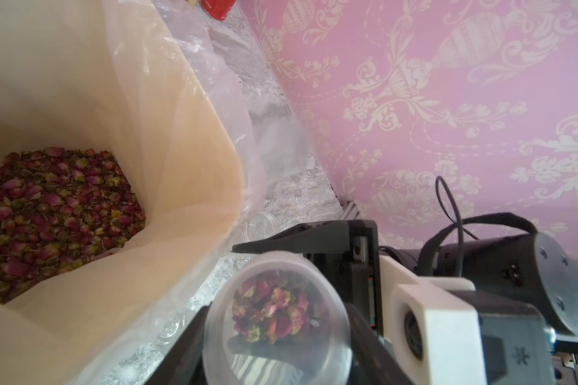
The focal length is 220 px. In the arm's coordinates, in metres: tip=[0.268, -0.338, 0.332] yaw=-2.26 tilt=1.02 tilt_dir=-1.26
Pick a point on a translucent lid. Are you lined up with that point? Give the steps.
Translucent lid: pixel (277, 323)
Spot straight below the gripper: (278, 314)
Gap right in the image: about -0.010 m
Gap up in the image: about 0.000 m
Image right, in the arm's axes = (cos(yaw), sin(yaw)) = (cos(-2.26), sin(-2.26)) = (-0.636, -0.772)
Image up, in the arm's axes = (-sin(yaw), cos(yaw)) = (0.772, -0.636)
Move = gap right * image right + gap up * image up = -0.010 * (-0.636, -0.772) + 0.000 * (0.772, -0.636) = (0.006, 0.008) m
New position = tip + move = (0.268, -0.338) + (0.006, 0.008) = (0.274, -0.330) m
Distance to move = sqrt(0.006^2 + 0.008^2) = 0.010 m
Lined up (within 0.02 m)? 0.010 < 0.02, so yes
